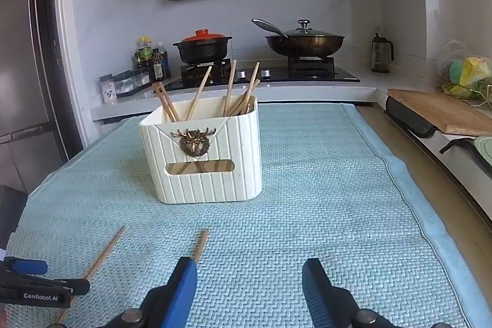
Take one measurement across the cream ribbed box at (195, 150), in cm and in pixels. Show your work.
Physical size ≈ 15.7 cm
Edge pixels: (146, 154), (259, 147)
Size in pixels = √((259 - 146)² + (154 - 147)²) = 113 px
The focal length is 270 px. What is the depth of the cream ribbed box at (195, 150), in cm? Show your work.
Distance from the camera = focal length × physical size / size in pixels = 270 × 15.7 / 113 = 37.5 cm
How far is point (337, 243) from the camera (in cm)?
30.7
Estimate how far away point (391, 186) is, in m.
0.39
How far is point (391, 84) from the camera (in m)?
0.82
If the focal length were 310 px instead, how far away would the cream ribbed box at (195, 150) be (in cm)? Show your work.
Distance from the camera = focal length × physical size / size in pixels = 310 × 15.7 / 113 = 43.1 cm
